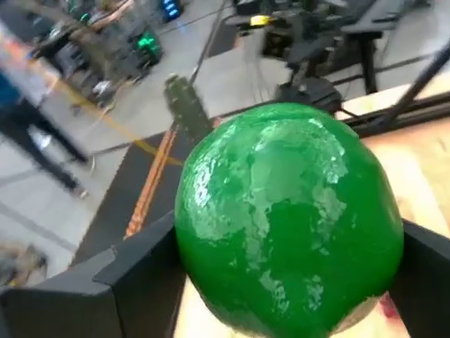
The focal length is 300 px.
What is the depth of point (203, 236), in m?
0.076
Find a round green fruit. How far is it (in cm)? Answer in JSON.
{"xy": [290, 234], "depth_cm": 6.9}
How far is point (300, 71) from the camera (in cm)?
45.1
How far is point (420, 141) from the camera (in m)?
0.696
